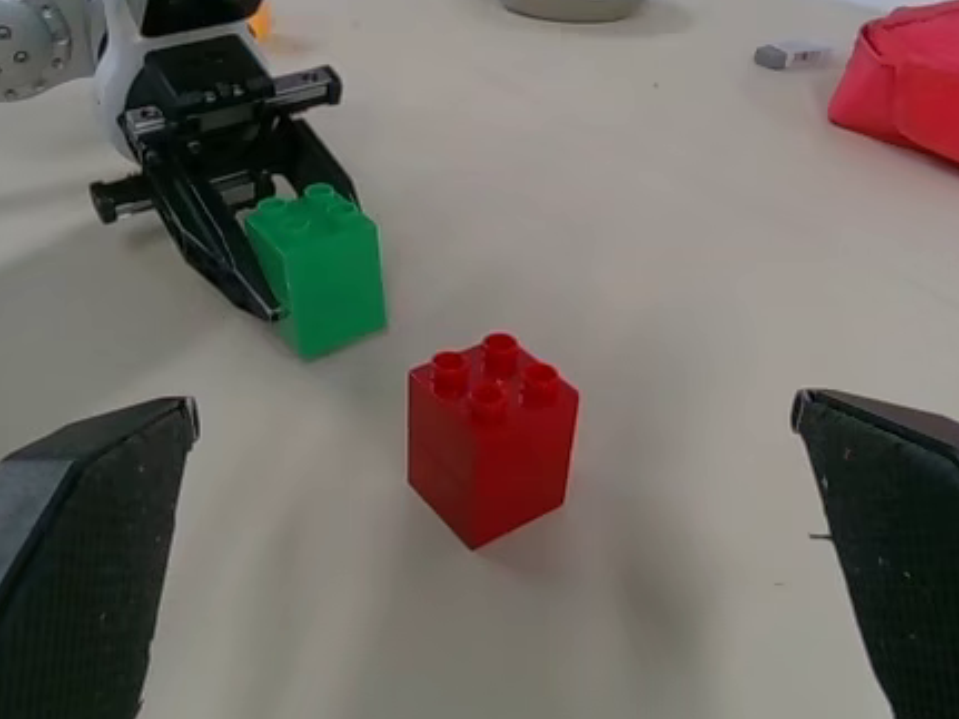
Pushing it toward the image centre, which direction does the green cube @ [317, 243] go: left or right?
right
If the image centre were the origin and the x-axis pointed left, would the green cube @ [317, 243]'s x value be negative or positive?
positive
